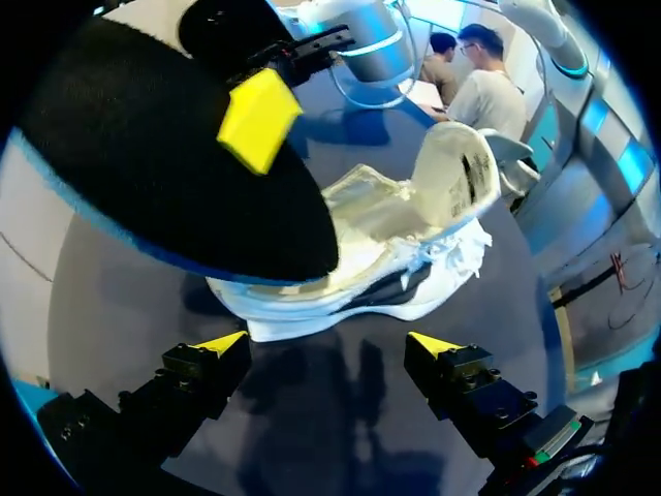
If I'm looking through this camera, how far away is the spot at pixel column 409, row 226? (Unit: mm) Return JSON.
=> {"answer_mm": 196}
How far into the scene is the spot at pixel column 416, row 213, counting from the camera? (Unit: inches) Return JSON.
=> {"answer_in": 6.9}
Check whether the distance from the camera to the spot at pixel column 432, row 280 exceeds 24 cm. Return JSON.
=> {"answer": false}
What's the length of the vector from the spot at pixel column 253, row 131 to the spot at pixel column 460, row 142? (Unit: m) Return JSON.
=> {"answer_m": 0.111}
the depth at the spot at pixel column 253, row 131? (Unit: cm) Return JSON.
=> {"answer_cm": 6.4}
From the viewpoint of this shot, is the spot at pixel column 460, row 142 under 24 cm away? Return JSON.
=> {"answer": true}
